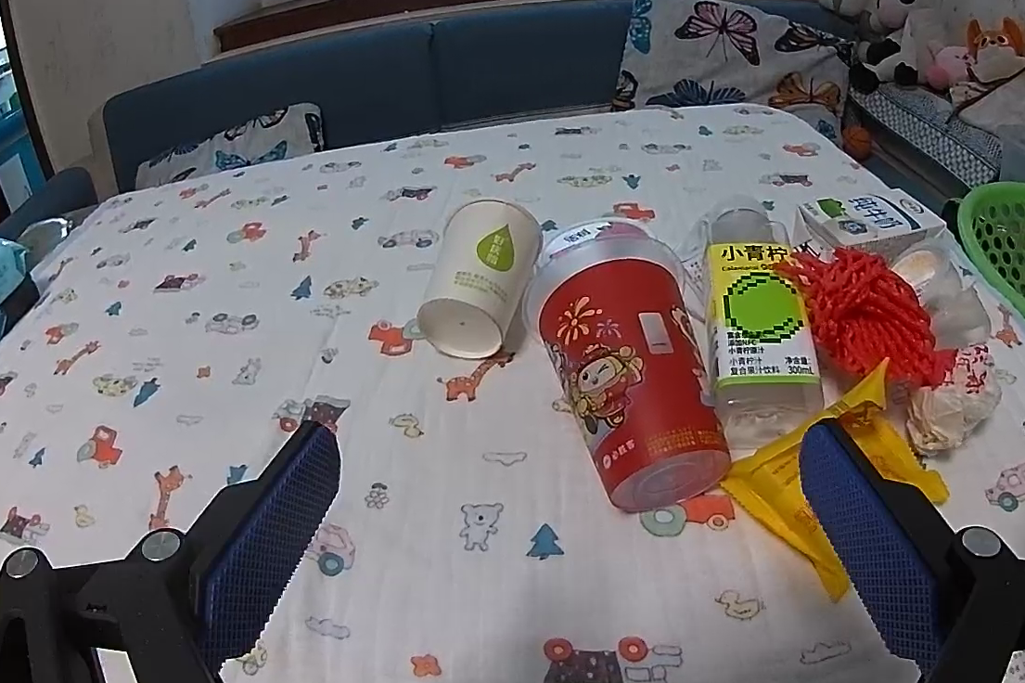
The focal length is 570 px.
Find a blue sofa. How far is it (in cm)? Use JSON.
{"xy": [429, 80], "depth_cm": 135.1}
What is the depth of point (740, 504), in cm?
23.6
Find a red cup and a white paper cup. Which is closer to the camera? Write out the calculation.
Red cup: at (628, 367), depth ≈ 24.2 cm
White paper cup: at (480, 279), depth ≈ 32.4 cm
Compare the depths: 24.2 < 32.4
Answer: red cup
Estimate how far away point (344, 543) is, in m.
0.237
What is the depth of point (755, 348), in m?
0.268
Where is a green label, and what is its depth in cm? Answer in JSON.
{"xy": [758, 344], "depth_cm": 26.9}
